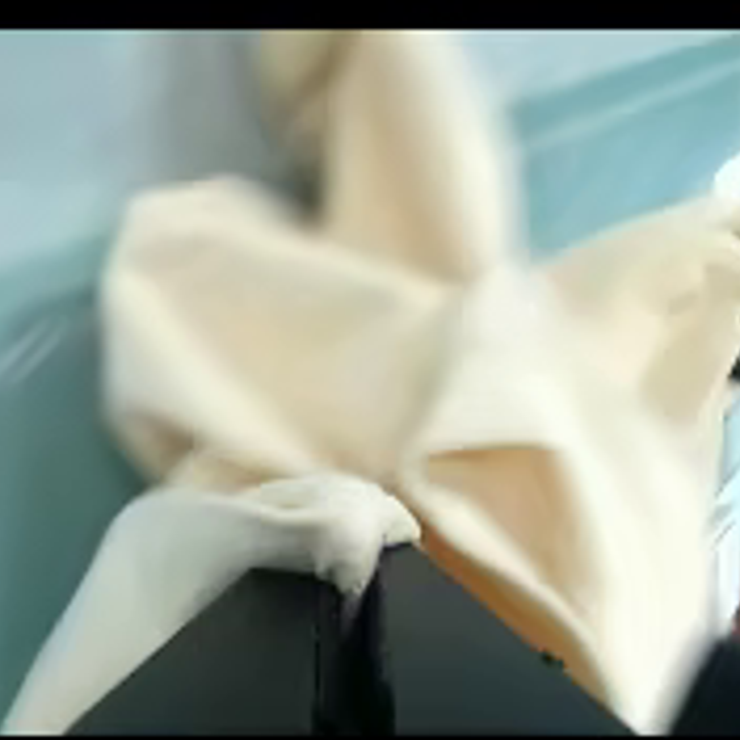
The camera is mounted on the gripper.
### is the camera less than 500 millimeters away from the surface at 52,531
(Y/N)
Y

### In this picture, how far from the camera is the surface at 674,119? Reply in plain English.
It's about 555 millimeters away.

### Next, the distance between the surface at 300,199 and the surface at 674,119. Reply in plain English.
About 327 millimeters, straight-line.

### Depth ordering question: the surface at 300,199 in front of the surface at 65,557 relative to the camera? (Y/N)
N

